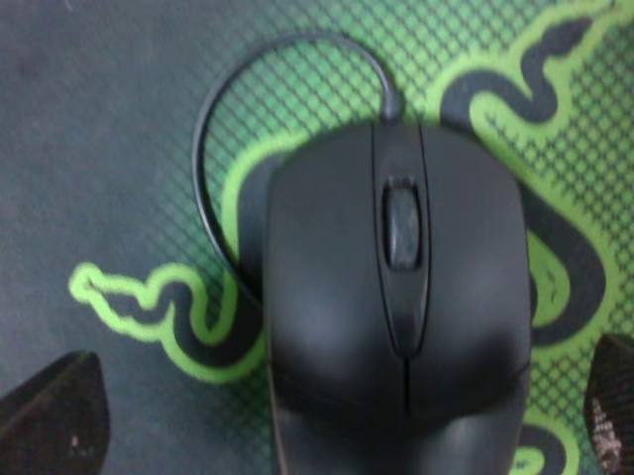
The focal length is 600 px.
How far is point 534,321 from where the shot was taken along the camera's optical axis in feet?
0.514

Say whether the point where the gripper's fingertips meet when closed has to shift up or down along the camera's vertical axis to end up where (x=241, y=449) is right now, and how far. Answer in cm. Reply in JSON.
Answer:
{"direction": "down", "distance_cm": 2.6}

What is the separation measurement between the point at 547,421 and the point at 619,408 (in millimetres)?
53

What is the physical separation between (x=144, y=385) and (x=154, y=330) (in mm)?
15

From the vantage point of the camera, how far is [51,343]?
15.6 centimetres

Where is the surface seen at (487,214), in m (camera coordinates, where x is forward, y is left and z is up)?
(0.130, -0.036, 0.006)

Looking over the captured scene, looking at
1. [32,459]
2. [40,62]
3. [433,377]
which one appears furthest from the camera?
[40,62]

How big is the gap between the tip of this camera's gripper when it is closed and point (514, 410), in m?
0.037

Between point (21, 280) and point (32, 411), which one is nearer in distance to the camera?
point (32, 411)

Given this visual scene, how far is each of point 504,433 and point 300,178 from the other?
69mm

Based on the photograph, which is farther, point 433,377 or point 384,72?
point 384,72

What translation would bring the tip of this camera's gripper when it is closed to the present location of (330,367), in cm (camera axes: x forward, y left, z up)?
(-0.3, 0.2, 0.5)

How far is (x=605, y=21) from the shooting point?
0.145 meters

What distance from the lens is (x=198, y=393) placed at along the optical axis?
15.9cm

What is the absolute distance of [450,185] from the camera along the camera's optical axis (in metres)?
0.131

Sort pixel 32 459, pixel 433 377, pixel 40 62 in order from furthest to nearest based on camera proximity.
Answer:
1. pixel 40 62
2. pixel 433 377
3. pixel 32 459

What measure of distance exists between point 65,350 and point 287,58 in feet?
0.306

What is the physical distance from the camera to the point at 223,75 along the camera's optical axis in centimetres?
14.5

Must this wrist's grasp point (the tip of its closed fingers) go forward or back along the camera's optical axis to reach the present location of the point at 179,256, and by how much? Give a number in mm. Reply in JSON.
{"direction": "forward", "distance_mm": 29}

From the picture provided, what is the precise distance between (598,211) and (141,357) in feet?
0.403

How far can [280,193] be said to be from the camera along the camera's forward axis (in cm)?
13.2

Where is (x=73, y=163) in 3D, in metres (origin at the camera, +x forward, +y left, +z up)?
(0.148, 0.061, 0.019)

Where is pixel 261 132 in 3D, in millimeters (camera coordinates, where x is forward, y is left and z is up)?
(148, 15, 27)

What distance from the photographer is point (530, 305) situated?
12.8 centimetres

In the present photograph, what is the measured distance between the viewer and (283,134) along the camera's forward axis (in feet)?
0.485

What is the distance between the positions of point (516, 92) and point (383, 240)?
0.055 metres
